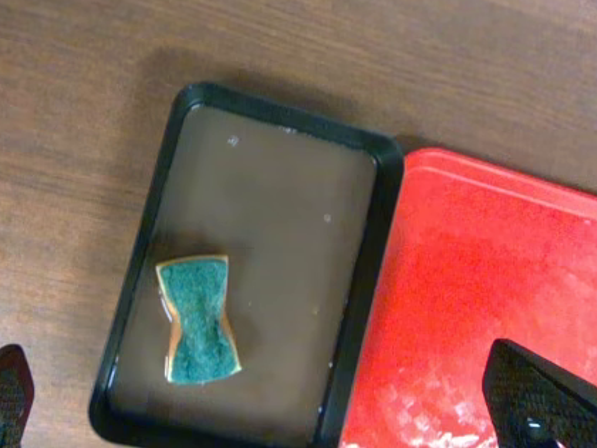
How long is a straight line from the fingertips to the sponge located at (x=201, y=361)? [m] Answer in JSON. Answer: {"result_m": 0.267}
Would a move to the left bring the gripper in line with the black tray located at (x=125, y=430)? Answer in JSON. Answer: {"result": true}
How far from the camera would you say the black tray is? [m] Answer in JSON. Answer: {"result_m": 0.339}
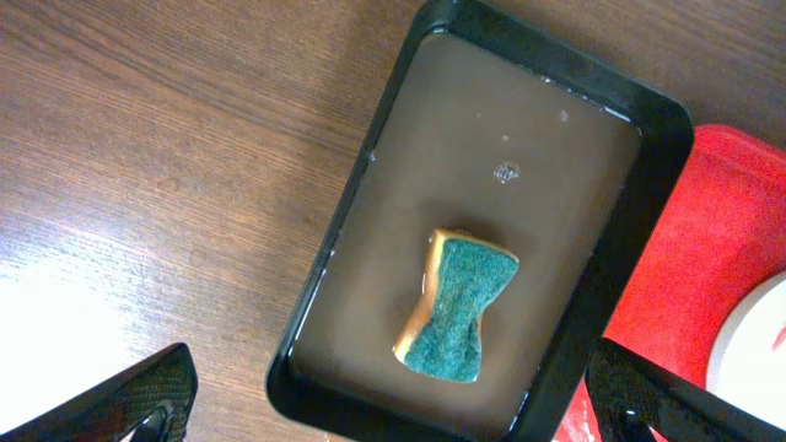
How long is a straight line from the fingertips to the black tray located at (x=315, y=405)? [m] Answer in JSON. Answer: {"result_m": 0.197}
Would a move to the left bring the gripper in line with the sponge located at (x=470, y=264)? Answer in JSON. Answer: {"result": false}
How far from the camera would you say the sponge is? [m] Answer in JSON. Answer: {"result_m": 0.249}
